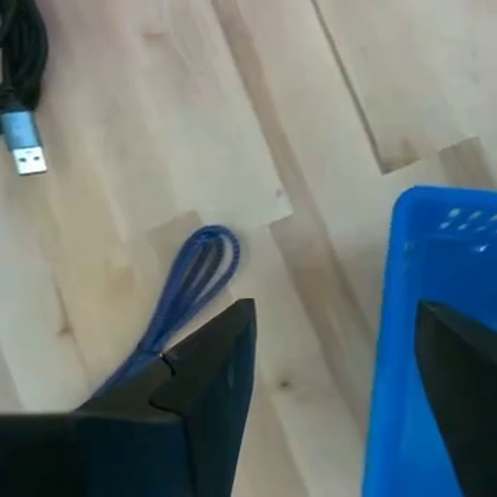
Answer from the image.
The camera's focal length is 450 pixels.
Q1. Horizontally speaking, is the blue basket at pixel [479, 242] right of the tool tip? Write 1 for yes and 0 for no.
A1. 1

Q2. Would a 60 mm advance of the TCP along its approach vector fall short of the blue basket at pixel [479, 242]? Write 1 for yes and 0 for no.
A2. 1

